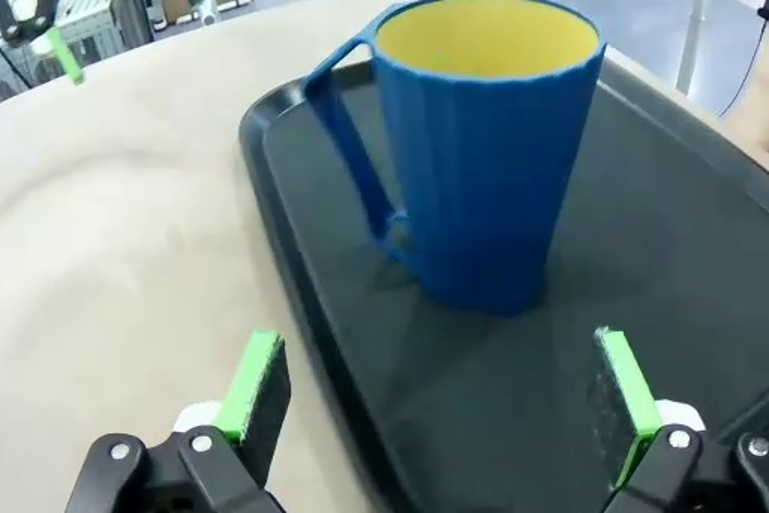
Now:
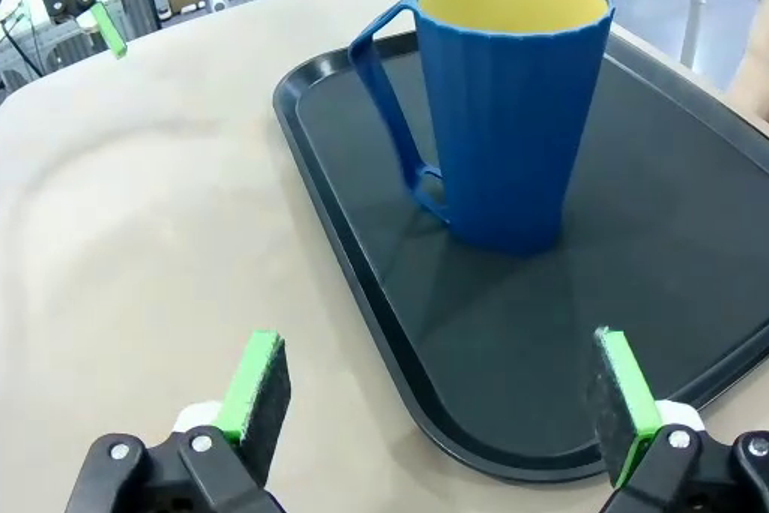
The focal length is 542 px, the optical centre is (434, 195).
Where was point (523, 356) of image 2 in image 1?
[498, 432]
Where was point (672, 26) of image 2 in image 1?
[670, 42]
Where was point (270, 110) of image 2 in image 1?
[237, 141]
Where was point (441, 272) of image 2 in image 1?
[411, 332]
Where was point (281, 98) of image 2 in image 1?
[247, 129]
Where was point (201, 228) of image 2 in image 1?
[159, 271]
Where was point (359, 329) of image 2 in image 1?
[318, 395]
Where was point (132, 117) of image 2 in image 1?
[100, 142]
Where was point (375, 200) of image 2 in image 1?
[343, 246]
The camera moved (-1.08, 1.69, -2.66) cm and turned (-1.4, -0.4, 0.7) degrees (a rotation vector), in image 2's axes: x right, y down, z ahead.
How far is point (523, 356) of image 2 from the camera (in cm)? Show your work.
In image 1: (498, 432)
Lens distortion: too large to triangulate
Depth by eye ≈ 21.7 cm
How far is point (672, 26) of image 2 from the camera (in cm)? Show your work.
In image 1: (670, 42)
Lens distortion: too large to triangulate
Depth by eye ≈ 244.9 cm
